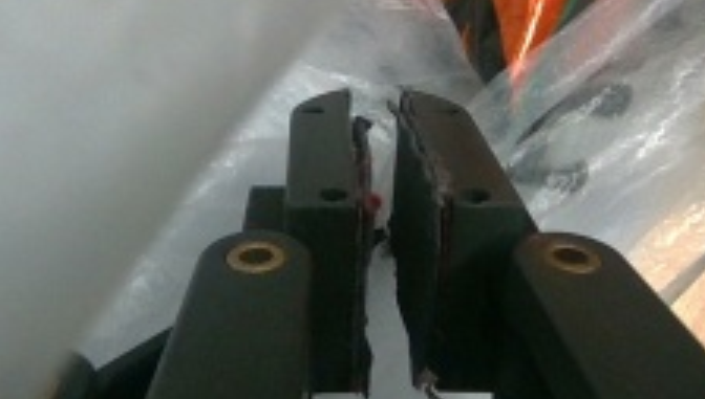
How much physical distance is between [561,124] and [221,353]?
0.335 feet

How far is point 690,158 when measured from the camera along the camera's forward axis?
0.14 meters

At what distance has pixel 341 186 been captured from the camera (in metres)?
0.08

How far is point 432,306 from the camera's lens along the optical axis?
8.0 centimetres

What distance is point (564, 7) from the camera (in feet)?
0.45

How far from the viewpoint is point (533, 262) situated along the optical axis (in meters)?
0.07

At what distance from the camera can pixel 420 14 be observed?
13.5 centimetres

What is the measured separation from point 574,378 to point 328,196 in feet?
0.11

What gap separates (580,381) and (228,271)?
0.109 ft

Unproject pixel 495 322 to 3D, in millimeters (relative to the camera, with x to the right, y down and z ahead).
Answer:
(16, 14, 80)

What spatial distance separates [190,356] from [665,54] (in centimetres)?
12.6

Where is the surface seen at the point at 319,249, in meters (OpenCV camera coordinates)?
(-0.004, 0.006, 0.079)

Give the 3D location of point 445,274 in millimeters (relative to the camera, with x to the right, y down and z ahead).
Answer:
(10, 8, 79)

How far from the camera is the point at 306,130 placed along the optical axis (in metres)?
0.10

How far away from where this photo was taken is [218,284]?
67mm

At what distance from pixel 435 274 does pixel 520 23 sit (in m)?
0.08

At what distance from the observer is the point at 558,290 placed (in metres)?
0.07

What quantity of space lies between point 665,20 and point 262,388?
129 millimetres
